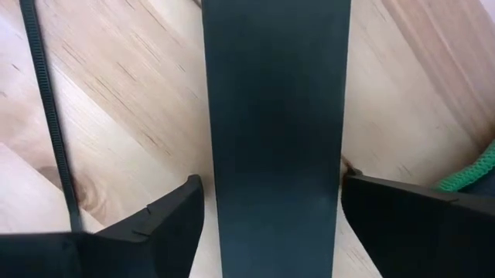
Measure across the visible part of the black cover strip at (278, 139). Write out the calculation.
Physical size ≈ 4.8 cm
Edges: (212, 139), (340, 139)
Size in pixels = 340 - 212 = 128 px
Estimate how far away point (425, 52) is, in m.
0.10
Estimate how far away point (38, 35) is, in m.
0.09
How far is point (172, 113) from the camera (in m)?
0.10
